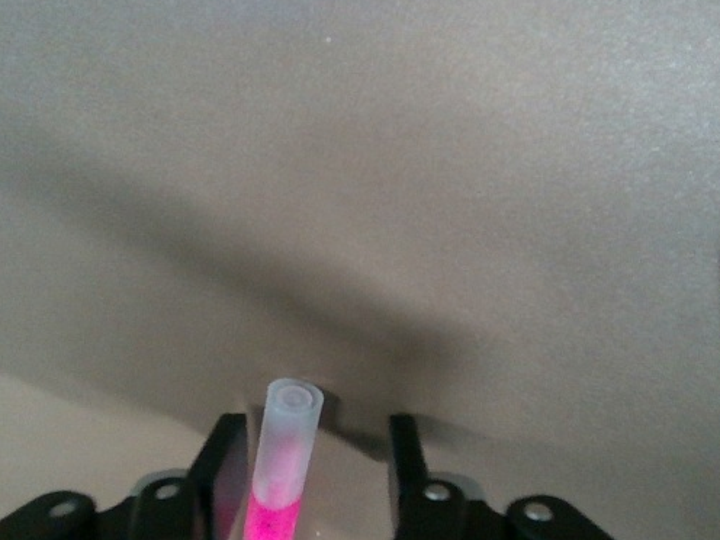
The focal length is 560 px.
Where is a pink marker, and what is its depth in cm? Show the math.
Position in the image: (293, 402)
Edge pixels: (252, 487), (301, 495)
Size in pixels = √((301 - 252)² + (495 - 487)²) = 50 px
Physical size ≈ 1.4 cm
Distance = focal length · physical size / size in pixels = 560 · 1.4 / 50 = 15.7 cm
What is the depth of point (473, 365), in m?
0.14
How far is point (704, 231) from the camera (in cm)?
12.0
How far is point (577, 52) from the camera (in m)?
0.11
